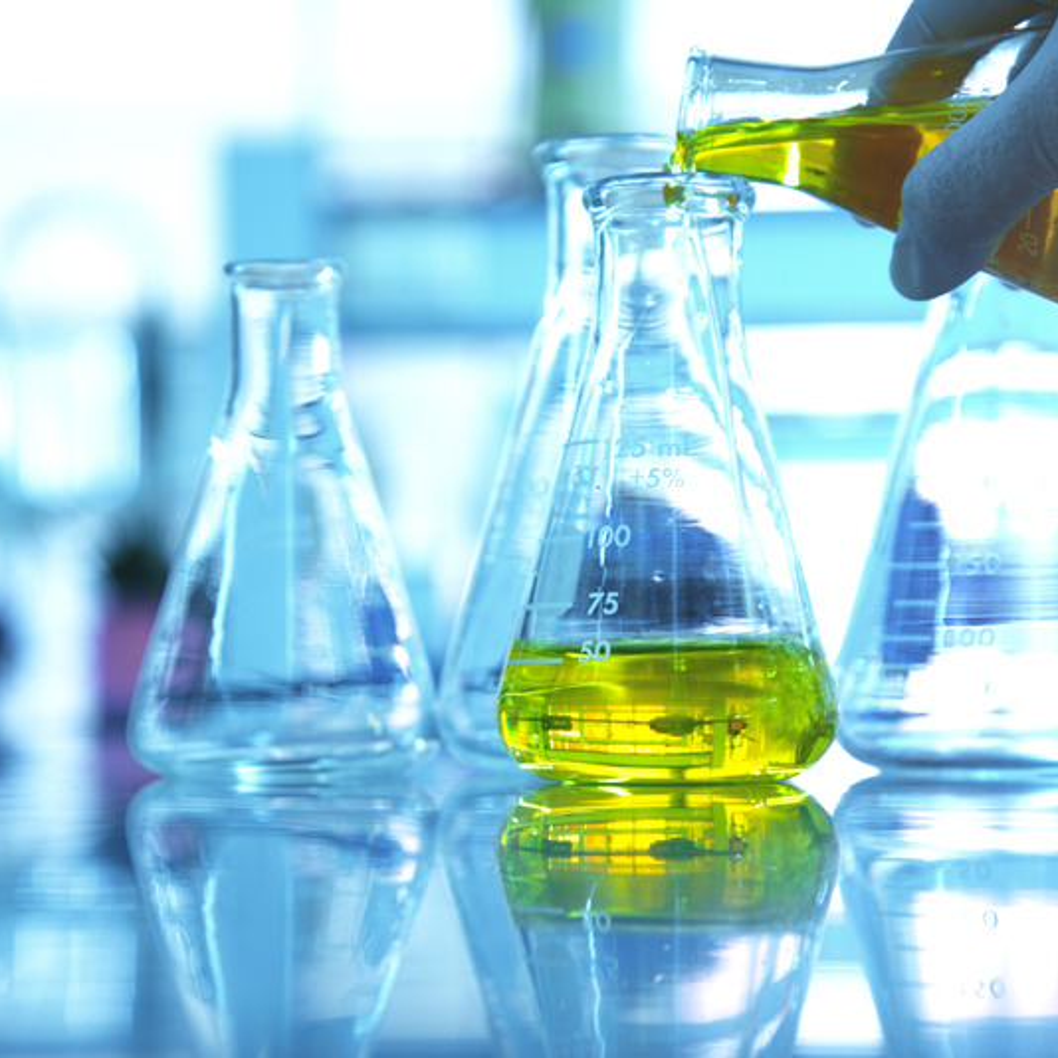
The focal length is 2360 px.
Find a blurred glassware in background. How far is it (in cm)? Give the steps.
Position in the image: (531, 444)
Edges: (460, 753), (603, 141)
Size in pixels = sqrt((603 - 460)^2 + (753 - 141)^2) = 628 px
Physical size: about 13.5 cm
Distance = focal length * physical size / size in pixels = 2360 * 13.5 / 628 = 50.7 cm
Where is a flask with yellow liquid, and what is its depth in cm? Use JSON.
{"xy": [912, 113], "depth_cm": 47.4}
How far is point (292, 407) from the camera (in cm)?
50.9
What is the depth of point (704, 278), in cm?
45.7
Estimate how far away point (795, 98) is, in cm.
46.1
